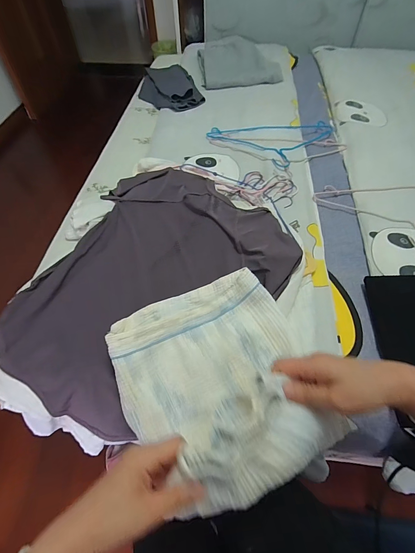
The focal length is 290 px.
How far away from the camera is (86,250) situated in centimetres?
60.7

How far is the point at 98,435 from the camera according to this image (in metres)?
0.482

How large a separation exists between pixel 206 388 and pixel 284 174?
0.545 metres

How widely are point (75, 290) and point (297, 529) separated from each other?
54.3 cm

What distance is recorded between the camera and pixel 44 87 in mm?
2096

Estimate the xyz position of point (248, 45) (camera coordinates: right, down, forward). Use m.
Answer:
(0.152, -0.855, 1.063)

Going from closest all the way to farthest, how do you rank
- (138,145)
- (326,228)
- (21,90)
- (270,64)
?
(326,228) → (138,145) → (270,64) → (21,90)

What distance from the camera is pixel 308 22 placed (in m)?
1.499

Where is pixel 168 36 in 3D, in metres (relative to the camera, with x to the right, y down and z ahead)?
(-0.292, -1.791, 2.139)

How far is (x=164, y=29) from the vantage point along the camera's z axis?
2.114 m

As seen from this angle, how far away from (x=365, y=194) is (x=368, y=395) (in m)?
0.556

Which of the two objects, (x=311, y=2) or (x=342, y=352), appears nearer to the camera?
(x=342, y=352)

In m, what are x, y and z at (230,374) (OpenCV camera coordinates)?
(0.035, 0.152, 0.444)

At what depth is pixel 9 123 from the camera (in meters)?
2.044

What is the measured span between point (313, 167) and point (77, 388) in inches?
29.54

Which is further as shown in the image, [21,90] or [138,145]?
[21,90]

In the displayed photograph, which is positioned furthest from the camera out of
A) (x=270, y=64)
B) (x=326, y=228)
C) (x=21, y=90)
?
(x=21, y=90)

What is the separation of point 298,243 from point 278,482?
15.71 inches

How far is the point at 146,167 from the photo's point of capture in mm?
732

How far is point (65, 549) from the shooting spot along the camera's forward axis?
0.235m

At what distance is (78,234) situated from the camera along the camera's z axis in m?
0.656

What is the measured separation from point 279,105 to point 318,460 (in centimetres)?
95.7
